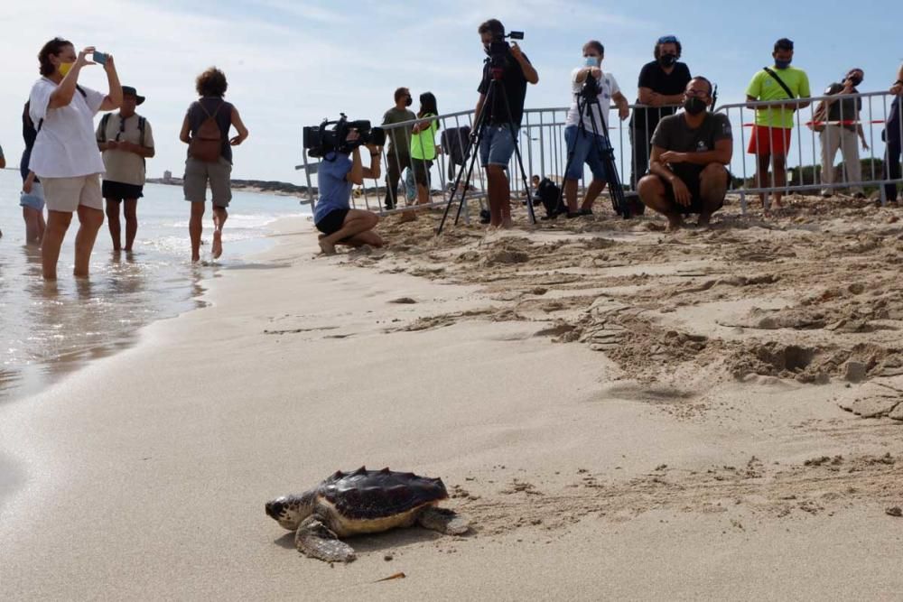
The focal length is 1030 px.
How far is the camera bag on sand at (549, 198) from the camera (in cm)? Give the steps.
Edge pixels: (542, 178), (559, 215)
True size ~ 39.2 cm
Size in the image = sqrt((559 - 542)**2 + (215 - 178)**2) = 41 px
Depth = focal length * true size / size in the image = 1030 * 39.2 / 41 = 984.8 cm
